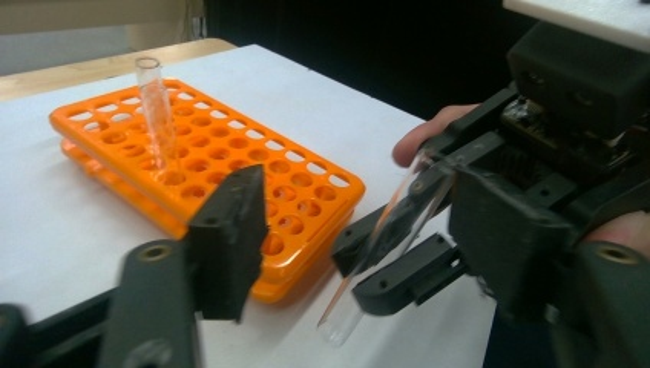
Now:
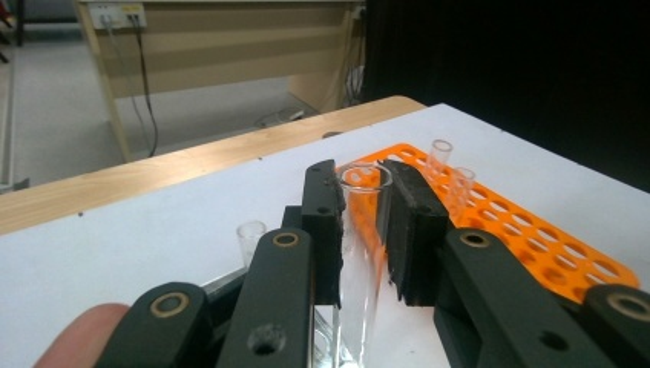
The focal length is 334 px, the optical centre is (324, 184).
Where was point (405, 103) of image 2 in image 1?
[216, 45]
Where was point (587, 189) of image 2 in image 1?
[372, 118]
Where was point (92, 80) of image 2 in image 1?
out of view
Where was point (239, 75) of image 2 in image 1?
[44, 23]
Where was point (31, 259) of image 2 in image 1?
out of view
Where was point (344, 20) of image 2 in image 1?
out of view
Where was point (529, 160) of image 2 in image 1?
[327, 95]
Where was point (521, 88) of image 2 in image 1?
[356, 36]
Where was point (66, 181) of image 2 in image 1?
out of view
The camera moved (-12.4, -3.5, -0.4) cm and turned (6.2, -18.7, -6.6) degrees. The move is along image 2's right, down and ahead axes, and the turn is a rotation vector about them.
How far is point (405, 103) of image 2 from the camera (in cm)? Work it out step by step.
In image 1: (216, 45)
Lens distortion: small
Corrected for the turn = (216, 45) rotated by (-6.2, 18.7, 6.6) degrees = (343, 86)
Disparity in x = 343 − 405 = -62 px
Pixels from centre = 343 − 324 = 19 px
Depth = (focal length × move right − pixels from centre × move ahead) ÷ disparity = (334 × (-12.4) − 19 × (-0.4)) ÷ (-62) = (-4141.6 − (-7.6)) ÷ (-62) = -4134 ÷ (-62) = 66.7 cm
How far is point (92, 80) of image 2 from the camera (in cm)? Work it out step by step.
In image 1: out of view, so can't triangulate
Depth ≈ 234.5 cm
